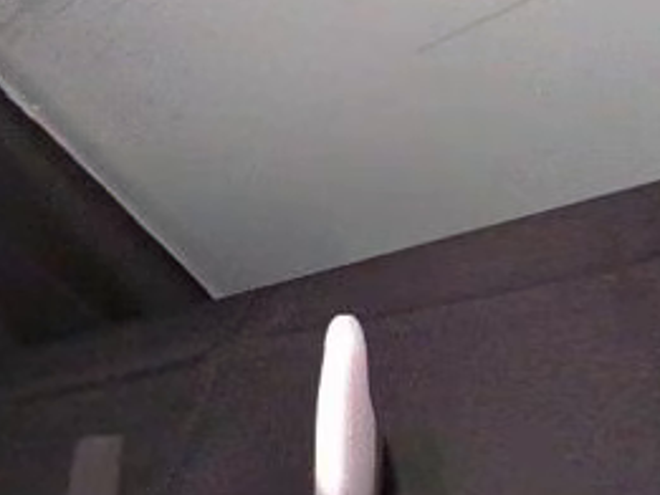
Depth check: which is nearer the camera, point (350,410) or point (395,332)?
point (350,410)
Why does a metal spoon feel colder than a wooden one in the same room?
Metal conducts heat away from your hand faster than wood does.
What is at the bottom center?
It is a long, narrow white object with a rounded tip, possibly a gripper finger.
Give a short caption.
White rounded tip near a grey panel
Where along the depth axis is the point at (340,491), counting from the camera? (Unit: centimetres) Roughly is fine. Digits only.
18
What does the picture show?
A rounded white object sticks up from the bottom of the view, in front of a dark surface and a large pale grey panel with a sharp corner.
